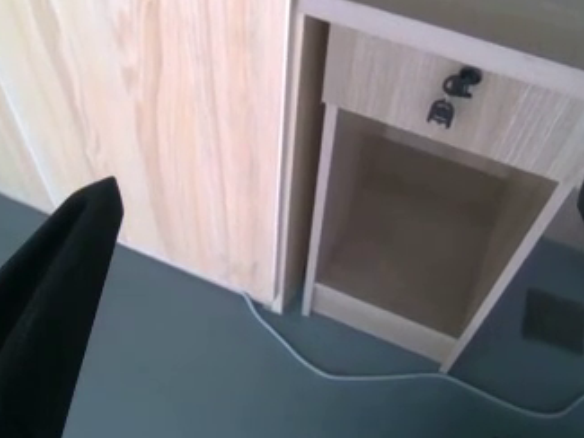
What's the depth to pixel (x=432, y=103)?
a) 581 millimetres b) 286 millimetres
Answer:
a
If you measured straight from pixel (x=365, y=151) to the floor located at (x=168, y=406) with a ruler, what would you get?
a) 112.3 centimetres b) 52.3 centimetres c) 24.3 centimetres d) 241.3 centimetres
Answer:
b
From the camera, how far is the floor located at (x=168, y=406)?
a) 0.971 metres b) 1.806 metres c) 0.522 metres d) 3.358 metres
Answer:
a
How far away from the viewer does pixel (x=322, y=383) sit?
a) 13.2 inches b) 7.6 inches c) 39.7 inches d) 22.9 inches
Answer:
c
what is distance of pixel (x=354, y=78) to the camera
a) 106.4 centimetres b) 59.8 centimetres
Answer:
b
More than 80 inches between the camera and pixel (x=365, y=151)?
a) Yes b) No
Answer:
b
